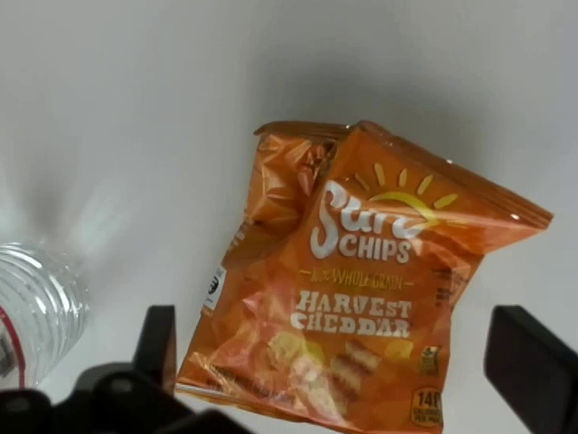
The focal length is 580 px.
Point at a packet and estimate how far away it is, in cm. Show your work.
Position in the image: (374, 222)
Endpoints: (323, 424), (414, 144)
Span in the image = √((414 - 323)² + (424 - 144)²) = 294 px
Real span ≈ 13.4 cm
Depth = focal length × real span / span in the image = 580 × 13.4 / 294 = 26.4 cm
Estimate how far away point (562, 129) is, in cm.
27.5
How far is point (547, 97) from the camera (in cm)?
27.2
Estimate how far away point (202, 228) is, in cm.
29.4
